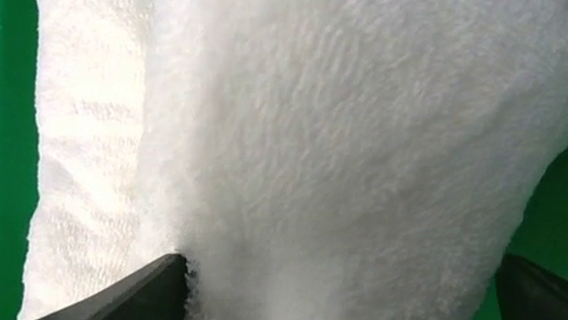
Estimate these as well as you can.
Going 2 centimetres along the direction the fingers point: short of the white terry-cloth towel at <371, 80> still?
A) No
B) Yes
A)
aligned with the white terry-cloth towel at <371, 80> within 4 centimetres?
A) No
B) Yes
A)
